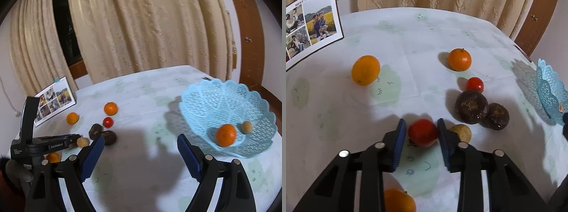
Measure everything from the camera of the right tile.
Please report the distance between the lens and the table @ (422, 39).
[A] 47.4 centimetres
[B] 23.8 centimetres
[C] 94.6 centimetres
B
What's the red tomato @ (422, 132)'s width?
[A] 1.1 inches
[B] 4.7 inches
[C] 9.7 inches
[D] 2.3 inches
A
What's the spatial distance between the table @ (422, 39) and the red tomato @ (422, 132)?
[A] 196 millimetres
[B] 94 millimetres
A
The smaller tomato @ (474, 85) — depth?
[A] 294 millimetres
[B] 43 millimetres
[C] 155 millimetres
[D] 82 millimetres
C
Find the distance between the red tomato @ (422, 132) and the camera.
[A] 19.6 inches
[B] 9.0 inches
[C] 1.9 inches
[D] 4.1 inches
D
